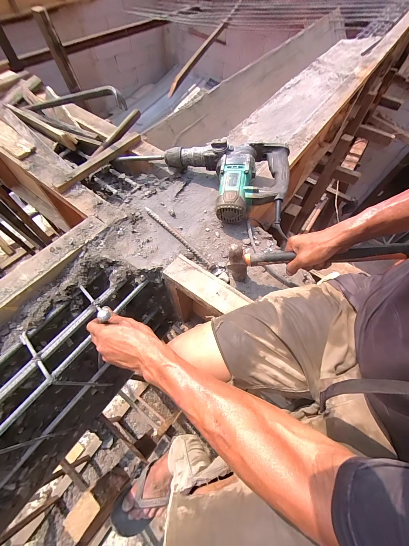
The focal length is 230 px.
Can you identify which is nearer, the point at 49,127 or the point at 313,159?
the point at 49,127

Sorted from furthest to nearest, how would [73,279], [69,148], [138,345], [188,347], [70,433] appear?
[69,148]
[70,433]
[73,279]
[188,347]
[138,345]

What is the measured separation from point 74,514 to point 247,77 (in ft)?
5.682

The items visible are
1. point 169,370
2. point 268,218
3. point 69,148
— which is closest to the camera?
point 169,370

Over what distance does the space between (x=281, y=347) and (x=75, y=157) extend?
90.4cm

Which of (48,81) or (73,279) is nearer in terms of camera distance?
(73,279)

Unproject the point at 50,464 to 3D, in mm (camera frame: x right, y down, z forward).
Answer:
(-445, 551, 649)

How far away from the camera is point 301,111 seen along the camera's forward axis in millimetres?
918

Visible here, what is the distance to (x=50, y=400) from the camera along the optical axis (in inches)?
24.44

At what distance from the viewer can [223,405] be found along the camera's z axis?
0.844 feet

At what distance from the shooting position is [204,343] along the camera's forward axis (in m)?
0.395

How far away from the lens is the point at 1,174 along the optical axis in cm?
104.7

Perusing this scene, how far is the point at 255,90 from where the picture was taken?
1.178 m

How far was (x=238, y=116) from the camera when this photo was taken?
3.713 ft

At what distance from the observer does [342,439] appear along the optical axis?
30.1 cm

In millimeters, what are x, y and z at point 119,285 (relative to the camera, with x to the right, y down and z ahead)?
(-214, 30, 568)

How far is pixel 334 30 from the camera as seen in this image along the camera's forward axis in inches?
66.71

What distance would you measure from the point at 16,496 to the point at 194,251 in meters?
0.766

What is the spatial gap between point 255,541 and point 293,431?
0.190m

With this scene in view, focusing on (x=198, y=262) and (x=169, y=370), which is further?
(x=198, y=262)

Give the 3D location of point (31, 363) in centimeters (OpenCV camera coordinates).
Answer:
(-36.2, 18.9, 47.3)

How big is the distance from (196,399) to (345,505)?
158 millimetres

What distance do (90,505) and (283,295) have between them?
1.954ft
